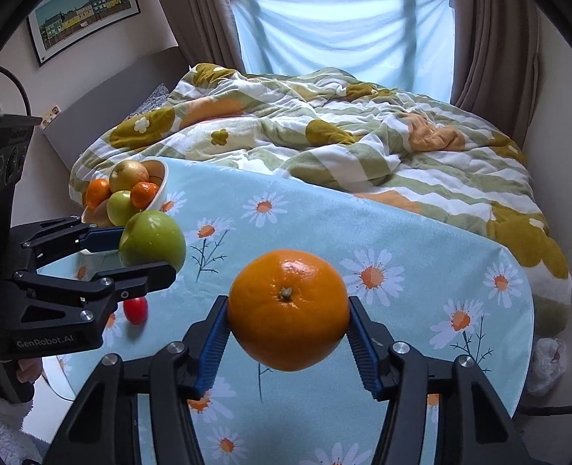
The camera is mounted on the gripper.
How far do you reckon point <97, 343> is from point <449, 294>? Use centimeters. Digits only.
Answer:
26.3
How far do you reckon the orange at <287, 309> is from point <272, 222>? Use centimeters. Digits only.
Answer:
18.2
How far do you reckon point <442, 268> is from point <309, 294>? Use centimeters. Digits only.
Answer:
18.0
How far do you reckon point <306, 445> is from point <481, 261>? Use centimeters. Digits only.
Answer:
24.4
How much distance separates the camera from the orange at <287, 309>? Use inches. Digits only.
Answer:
3.4
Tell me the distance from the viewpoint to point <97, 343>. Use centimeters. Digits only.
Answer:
7.5
